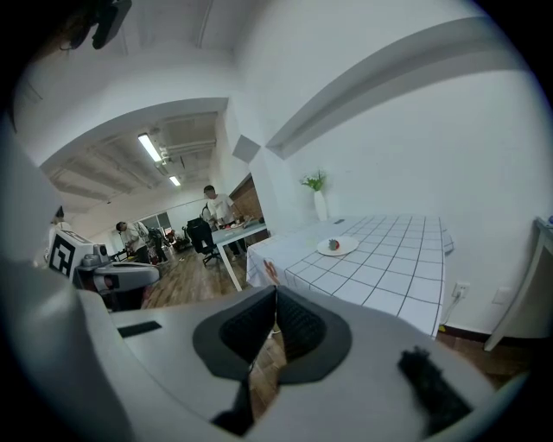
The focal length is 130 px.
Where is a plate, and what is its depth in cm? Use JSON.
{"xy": [348, 244], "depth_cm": 43.3}
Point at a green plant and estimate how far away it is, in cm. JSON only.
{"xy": [314, 181], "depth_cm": 79.9}
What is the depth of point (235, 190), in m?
2.53
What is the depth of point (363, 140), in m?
0.55
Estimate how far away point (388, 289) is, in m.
0.20
